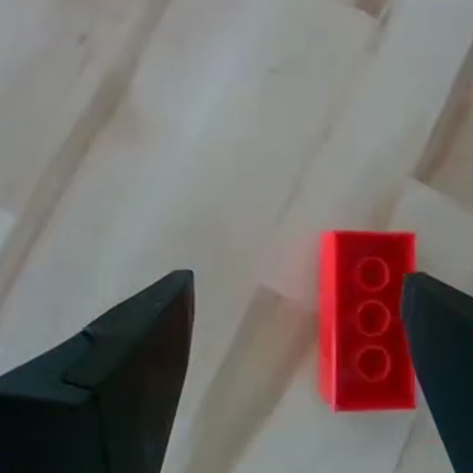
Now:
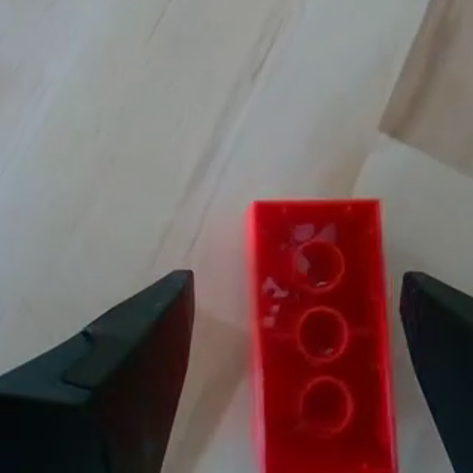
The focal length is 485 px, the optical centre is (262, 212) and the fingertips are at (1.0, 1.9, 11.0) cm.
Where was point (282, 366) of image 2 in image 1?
[346, 338]
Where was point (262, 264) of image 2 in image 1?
[341, 275]
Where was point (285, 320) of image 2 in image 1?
[349, 308]
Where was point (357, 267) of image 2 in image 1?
[397, 276]
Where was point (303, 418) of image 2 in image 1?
[358, 371]
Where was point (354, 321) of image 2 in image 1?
[394, 310]
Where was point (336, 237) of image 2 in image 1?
[385, 256]
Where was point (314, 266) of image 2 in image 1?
[369, 274]
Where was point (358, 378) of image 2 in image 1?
[395, 346]
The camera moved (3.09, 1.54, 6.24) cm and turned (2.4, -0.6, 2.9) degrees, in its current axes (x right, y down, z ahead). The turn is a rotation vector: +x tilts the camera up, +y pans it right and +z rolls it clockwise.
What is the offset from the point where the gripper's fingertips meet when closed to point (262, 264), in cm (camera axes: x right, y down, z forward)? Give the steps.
Match in image 1: (341, 275)
Lens distortion: small
Without the rotation = (341, 275) rotated by (-2.4, 0.6, -2.9) degrees = (350, 292)
Disparity in x = 350 - 262 = 88 px
Pixels from centre = 350 - 262 = 88 px
Depth = (focal length * move right - pixels from centre * move ahead) / disparity = (485 * 3.09 - 88 * 6.24) / 88 = (1498.65 - 549.12) / 88 = 949.53 / 88 = 10.8 cm
Right of the camera = (x - centre x) * depth / focal length = (262 - 262) * 10.8 / 485 = 0.0 cm
Down from the camera = (y - centre y) * depth / focal length = (264 - 212) * 10.8 / 485 = 1.2 cm
Offset = (right, down, depth) - fingertips = (0.0, 1.2, 10.8) - (1.0, 1.9, 11.0) = (-1.0, -0.7, -0.2) cm
Between the fingers? yes
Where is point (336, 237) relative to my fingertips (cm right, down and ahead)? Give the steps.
Match in image 1: (385, 256)
Lens distortion: small
Without the rotation = (385, 256) rotated by (-2.4, 0.6, -2.9) degrees = (394, 270)
Disparity in x = 394 - 336 = 58 px
Pixels from centre = 394 - 262 = 132 px
Depth = (focal length * move right - pixels from centre * move ahead) / disparity = (485 * 3.09 - 132 * 6.24) / 58 = (1498.65 - 823.68) / 58 = 674.97 / 58 = 11.6 cm
Right of the camera = (x - centre x) * depth / focal length = (336 - 262) * 11.6 / 485 = 1.8 cm
Down from the camera = (y - centre y) * depth / focal length = (237 - 212) * 11.6 / 485 = 0.6 cm
Offset = (right, down, depth) - fingertips = (1.8, 0.6, 11.6) - (1.0, 1.9, 11.0) = (0.8, -1.3, 0.6) cm
Between the fingers? maybe
